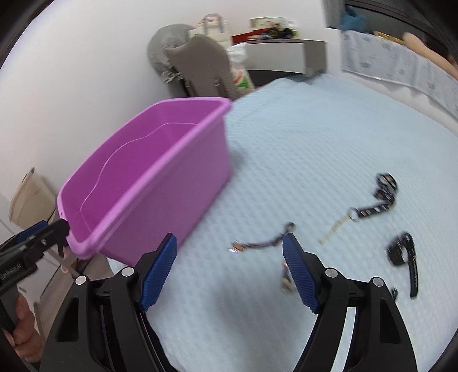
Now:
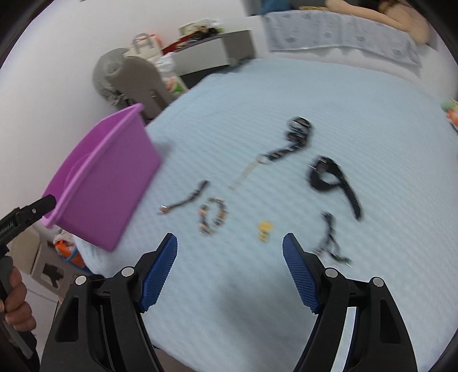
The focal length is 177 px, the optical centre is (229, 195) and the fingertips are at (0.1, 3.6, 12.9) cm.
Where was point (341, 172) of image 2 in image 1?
[413, 250]
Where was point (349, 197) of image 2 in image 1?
[411, 274]
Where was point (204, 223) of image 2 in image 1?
[287, 278]
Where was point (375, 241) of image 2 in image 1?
[415, 317]
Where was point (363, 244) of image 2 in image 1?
[408, 318]
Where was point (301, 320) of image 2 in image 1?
out of view
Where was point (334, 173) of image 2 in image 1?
[408, 248]
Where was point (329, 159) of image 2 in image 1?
[410, 236]
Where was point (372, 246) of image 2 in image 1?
[412, 321]
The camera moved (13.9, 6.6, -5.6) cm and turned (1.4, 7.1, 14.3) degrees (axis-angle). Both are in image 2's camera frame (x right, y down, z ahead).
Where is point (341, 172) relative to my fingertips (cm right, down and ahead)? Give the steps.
Match in image 1: (413, 250)
Lens distortion: too large to triangulate
Depth by eye ≈ 27.7 cm
Right of the camera ≈ 20.6 cm
Down from the camera ≈ -4.3 cm
From the fingertips = (right, down, depth) − fingertips = (20.6, -4.3, 27.7) − (0.1, 3.6, 12.9) = (20.5, -7.9, 14.8) cm
Between the fingers? no
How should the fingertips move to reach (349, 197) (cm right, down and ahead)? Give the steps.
Match in image 1: (411, 274)
Lens distortion: too large to triangulate
Depth by eye ≈ 26.1 cm
Right of the camera ≈ 21.3 cm
Down from the camera ≈ 0.2 cm
From the fingertips = (right, down, depth) − fingertips = (21.3, 0.2, 26.1) − (0.1, 3.6, 12.9) = (21.2, -3.4, 13.2) cm
Between the fingers? no
